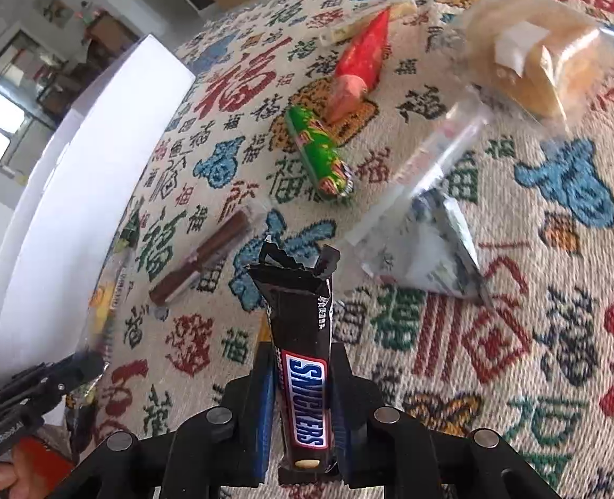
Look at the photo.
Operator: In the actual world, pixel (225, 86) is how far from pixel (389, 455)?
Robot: 35.3 centimeters
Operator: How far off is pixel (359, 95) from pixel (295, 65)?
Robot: 10.2 centimeters
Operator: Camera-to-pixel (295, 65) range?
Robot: 26.6 centimeters
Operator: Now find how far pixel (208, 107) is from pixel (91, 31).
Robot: 403.5 centimeters
